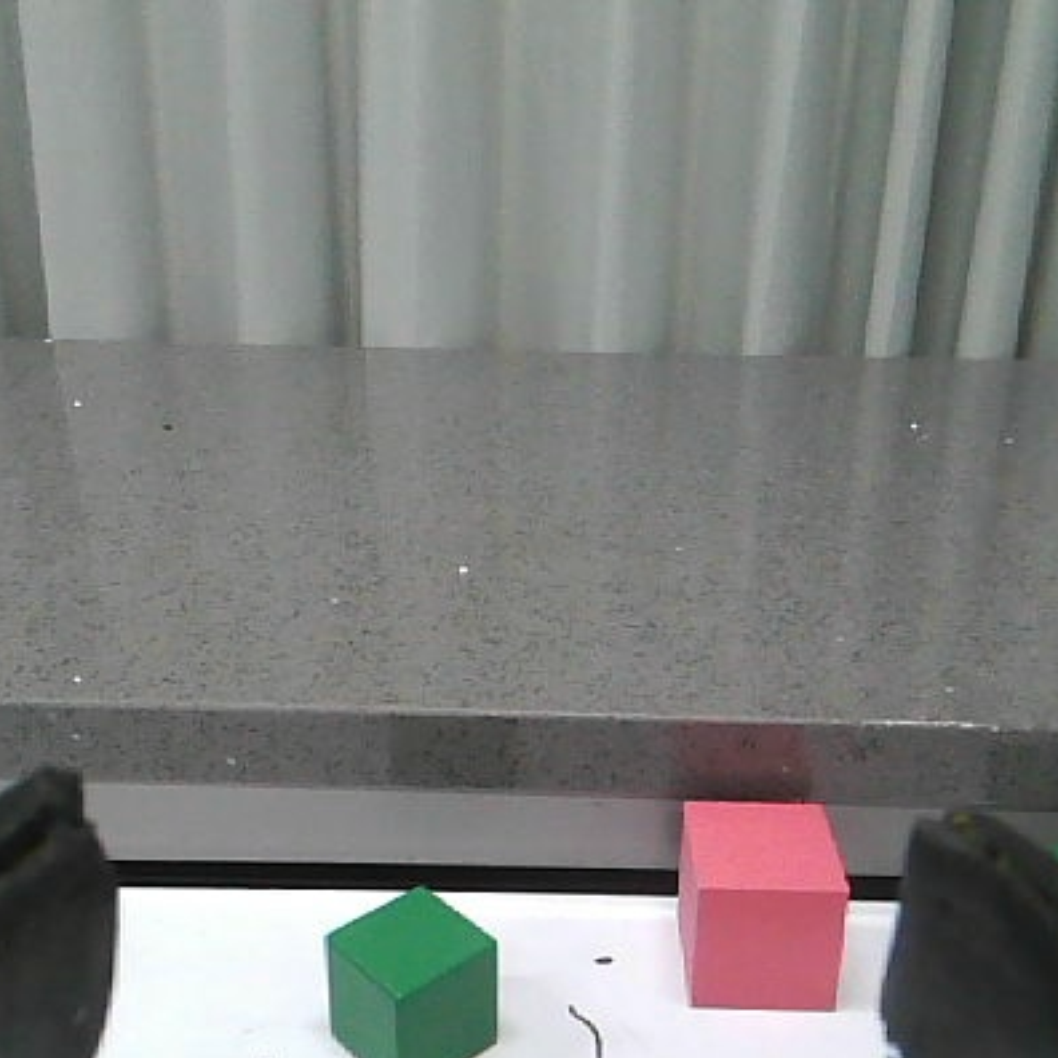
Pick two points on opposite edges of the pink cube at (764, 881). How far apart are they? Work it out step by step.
Real size ≈ 8.2 cm
Edges: (764, 805), (764, 1008)
Size in the image = 1008 - 805 = 203 px
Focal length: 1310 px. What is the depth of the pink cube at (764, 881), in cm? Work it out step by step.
Depth = focal length * real size / size in the image = 1310 * 8.2 / 203 = 52.9 cm
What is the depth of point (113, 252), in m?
1.131
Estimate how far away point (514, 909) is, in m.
0.595
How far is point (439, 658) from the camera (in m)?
0.611
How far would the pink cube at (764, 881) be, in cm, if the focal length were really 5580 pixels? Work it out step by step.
Depth = focal length * real size / size in the image = 5580 * 8.2 / 203 = 225.4 cm
